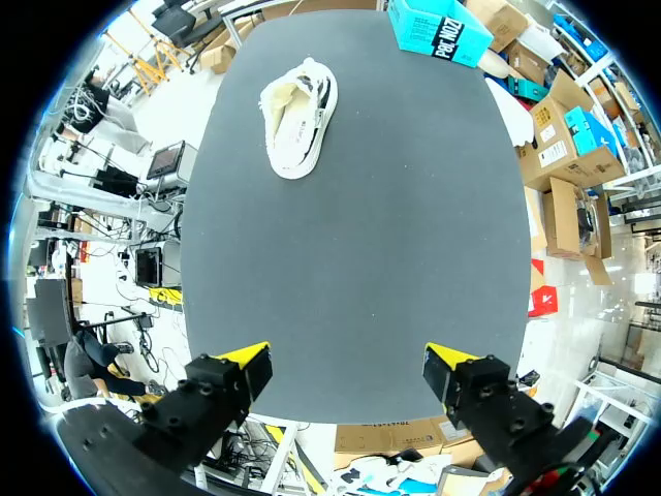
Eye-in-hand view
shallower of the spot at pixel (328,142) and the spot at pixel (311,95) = spot at pixel (311,95)
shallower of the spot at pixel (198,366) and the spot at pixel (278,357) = spot at pixel (198,366)
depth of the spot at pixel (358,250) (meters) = 0.33
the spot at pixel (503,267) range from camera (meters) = 0.32
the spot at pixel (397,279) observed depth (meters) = 0.32
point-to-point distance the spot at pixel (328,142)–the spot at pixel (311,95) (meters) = 0.10
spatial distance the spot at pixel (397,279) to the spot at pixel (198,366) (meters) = 0.30
